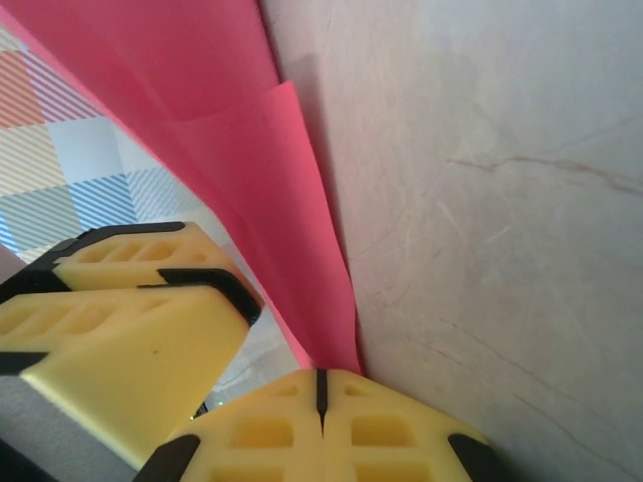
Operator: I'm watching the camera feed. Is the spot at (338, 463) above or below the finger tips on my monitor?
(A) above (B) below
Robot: (B)
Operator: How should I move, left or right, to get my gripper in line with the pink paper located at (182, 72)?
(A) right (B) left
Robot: (B)
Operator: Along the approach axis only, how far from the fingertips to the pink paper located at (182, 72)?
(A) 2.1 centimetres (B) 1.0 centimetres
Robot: (A)
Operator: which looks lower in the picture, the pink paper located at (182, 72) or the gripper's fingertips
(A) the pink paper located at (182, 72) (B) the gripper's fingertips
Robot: (B)
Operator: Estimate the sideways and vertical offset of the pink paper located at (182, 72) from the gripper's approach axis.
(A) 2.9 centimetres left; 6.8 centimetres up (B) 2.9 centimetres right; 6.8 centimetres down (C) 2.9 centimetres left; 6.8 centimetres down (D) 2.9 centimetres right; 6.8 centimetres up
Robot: (A)
